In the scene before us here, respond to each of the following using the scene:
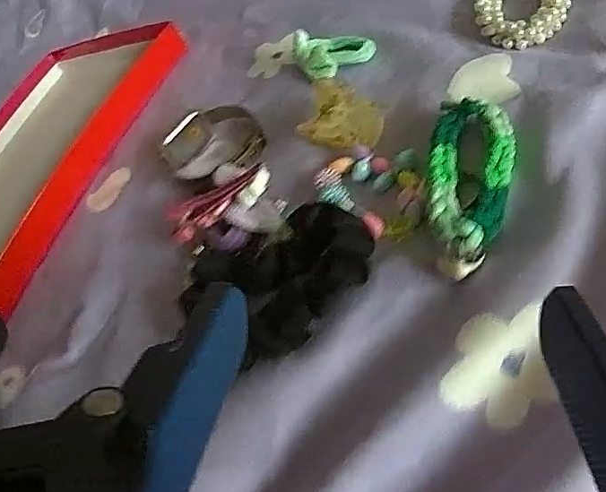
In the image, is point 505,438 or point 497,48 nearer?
point 505,438

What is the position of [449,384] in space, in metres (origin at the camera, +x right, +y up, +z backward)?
(0.045, -0.045, -0.167)

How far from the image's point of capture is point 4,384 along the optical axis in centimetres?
25.3

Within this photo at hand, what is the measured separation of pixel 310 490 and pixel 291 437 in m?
0.022

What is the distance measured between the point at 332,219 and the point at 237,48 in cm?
21.4

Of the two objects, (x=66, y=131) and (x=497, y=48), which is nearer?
(x=497, y=48)

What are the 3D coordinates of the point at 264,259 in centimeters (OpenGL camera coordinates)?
(-1.5, -0.6, -22.2)

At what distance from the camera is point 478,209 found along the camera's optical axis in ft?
0.661

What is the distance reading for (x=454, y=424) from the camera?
0.162 m

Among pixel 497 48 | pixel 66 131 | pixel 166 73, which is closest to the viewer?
pixel 497 48

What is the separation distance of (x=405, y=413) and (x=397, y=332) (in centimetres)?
3.5

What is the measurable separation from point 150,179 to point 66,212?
0.071 meters

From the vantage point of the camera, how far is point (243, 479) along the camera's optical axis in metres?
0.184

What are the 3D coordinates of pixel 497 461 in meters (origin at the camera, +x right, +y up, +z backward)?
(0.055, -0.067, -0.150)

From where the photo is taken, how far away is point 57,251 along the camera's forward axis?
0.334m

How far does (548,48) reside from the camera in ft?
0.808

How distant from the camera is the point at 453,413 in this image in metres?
0.163

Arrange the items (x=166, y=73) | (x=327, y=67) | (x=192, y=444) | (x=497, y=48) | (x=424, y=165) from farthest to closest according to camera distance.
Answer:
(x=166, y=73), (x=327, y=67), (x=497, y=48), (x=424, y=165), (x=192, y=444)

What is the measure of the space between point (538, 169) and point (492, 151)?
0.068 ft

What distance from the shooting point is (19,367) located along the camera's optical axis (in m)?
0.276

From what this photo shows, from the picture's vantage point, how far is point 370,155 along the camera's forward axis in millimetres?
260

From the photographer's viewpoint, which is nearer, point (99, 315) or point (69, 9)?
point (99, 315)

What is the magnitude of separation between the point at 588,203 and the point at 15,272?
0.322 metres
